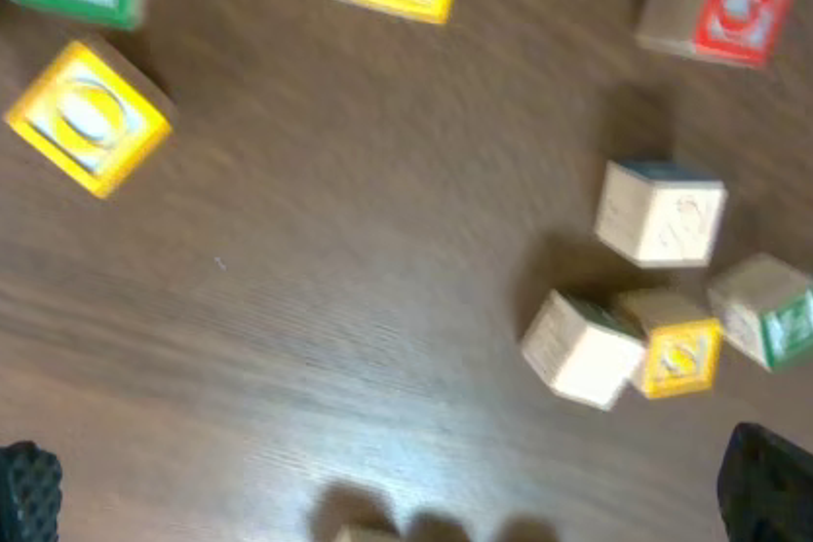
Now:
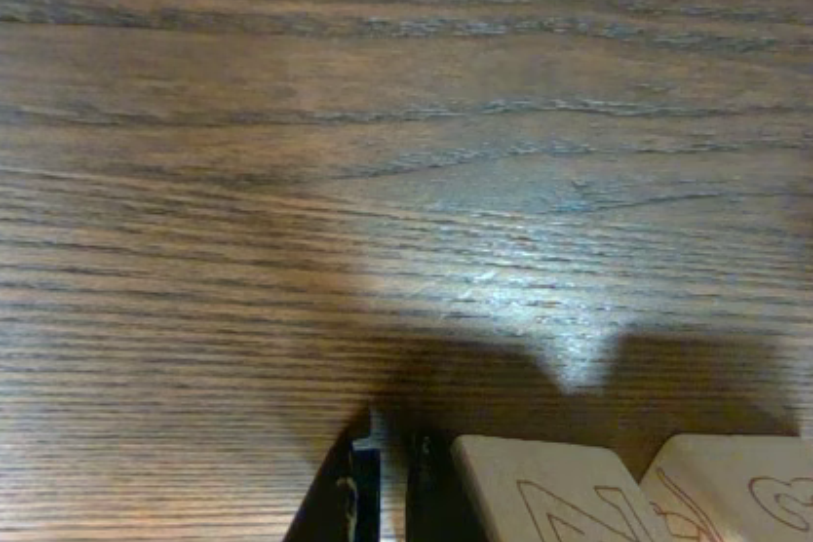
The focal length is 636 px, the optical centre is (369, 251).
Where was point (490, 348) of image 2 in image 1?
[384, 504]
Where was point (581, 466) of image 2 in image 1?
out of view
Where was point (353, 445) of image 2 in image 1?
on the gripper
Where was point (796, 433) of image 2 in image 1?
out of view
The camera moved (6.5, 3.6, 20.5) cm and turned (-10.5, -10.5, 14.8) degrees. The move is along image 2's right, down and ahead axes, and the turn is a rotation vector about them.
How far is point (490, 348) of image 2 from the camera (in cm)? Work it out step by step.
Match in image 1: (384, 504)
Lens distortion: small
Without the rotation = (384, 504) rotated by (10.5, 10.5, -14.8) degrees = (546, 357)
Shift in x = 546 − 490 = 56 px
Pixels from centre = 546 − 369 = 177 px
Depth = (focal length × move right − pixels from centre × move ahead) ÷ shift = (636 × 6.5 − 177 × 20.5) ÷ 56 = (4134 − 3628.5) ÷ 56 = 505.5 ÷ 56 = 9.0 cm
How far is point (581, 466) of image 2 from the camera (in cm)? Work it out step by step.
Match in image 1: out of view, so can't triangulate
Estimated depth ≈ 9.7 cm
